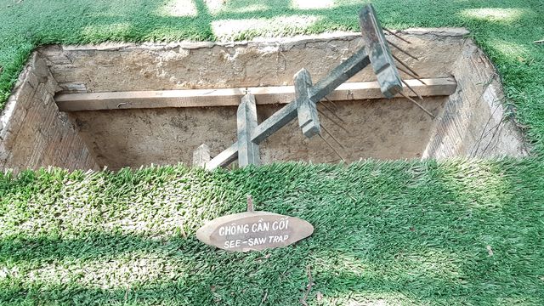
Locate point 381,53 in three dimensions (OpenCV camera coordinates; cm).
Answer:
(54, -49, 201)

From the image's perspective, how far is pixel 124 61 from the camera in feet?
9.45

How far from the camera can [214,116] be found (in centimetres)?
328

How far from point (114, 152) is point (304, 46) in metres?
1.87

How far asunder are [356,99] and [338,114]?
0.21 m

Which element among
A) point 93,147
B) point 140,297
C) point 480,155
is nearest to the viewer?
point 140,297

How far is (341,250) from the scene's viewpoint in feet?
6.09

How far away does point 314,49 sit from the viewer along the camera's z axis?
2893mm

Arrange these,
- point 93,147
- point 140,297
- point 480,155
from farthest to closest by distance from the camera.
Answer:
point 93,147 → point 480,155 → point 140,297

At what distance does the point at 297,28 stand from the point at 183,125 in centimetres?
119

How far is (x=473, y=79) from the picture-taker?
2861 millimetres

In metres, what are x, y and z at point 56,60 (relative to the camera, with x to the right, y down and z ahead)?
(-1.50, -0.64, 2.84)

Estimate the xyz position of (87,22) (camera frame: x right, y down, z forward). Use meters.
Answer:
(-1.32, -0.93, 2.92)

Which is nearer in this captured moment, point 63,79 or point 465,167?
point 465,167

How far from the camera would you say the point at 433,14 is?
299 cm

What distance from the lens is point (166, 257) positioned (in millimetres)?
1806

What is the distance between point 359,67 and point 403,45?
93 cm

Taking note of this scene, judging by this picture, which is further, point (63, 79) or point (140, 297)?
point (63, 79)

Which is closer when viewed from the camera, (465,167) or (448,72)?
(465,167)

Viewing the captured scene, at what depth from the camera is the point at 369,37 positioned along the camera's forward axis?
2096 millimetres

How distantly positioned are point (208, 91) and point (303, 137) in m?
0.91

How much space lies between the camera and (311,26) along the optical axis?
2879mm

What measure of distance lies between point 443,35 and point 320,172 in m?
1.61
